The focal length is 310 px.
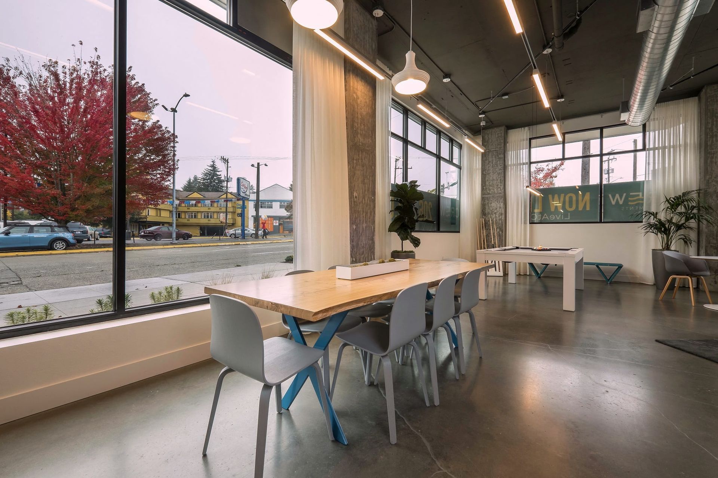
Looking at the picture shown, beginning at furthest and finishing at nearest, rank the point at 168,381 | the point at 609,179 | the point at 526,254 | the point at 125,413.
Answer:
1. the point at 609,179
2. the point at 526,254
3. the point at 168,381
4. the point at 125,413

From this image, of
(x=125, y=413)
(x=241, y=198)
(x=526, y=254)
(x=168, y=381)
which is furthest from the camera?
(x=526, y=254)

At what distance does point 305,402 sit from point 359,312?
804 mm

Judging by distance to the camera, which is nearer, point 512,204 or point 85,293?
point 85,293

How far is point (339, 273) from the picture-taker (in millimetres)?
2465

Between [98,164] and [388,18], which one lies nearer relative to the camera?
[98,164]

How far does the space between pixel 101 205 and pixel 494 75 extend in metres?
6.10

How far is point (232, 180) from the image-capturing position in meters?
3.41

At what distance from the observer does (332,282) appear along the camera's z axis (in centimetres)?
221

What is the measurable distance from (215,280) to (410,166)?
4520 mm

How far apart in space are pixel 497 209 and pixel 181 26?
7.61 metres

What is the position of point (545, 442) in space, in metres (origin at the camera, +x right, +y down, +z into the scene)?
(1.00, 1.09, 1.65)

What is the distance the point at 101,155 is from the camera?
2.37 meters

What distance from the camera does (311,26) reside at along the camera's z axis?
1975 millimetres

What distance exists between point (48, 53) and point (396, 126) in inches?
197

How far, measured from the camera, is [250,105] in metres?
3.49

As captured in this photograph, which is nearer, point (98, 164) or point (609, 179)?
point (98, 164)

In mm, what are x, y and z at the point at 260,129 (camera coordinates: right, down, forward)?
(-1152, -1292, 3604)

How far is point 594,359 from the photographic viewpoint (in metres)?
2.73

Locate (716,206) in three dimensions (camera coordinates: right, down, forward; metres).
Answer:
(6.59, -0.60, 5.66)

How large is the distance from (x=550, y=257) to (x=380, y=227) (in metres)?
2.64

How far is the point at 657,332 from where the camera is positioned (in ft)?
11.3

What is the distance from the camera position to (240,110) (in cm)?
339
